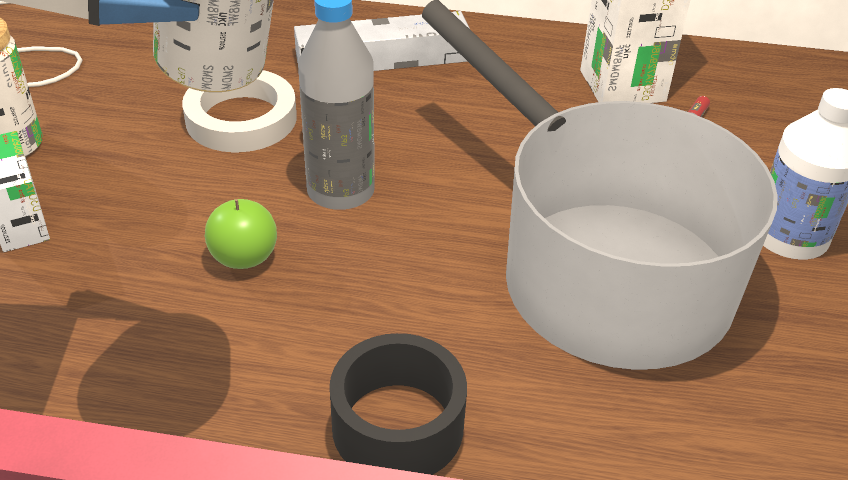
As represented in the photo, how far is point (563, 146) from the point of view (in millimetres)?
835

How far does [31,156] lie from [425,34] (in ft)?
1.36

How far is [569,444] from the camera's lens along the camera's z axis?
2.315 feet

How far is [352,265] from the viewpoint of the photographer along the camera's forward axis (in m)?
0.83

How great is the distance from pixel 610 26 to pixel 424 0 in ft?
1.38

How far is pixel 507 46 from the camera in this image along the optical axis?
1099 mm

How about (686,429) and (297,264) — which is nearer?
(686,429)

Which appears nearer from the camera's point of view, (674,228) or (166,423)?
(166,423)

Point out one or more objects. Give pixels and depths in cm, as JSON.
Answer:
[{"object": "pot", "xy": [628, 210], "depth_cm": 89.1}]

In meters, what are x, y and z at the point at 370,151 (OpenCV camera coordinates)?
(-0.047, -0.078, 0.865)

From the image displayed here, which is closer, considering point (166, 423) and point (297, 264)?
point (166, 423)

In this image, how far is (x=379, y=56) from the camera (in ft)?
3.42

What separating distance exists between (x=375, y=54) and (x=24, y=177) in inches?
15.46

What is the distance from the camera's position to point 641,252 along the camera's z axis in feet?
2.79

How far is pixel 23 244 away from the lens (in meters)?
0.84

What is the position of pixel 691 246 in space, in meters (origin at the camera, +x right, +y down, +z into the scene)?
(0.235, 0.006, 0.858)

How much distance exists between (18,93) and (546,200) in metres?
0.49

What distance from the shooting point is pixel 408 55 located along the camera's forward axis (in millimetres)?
1051
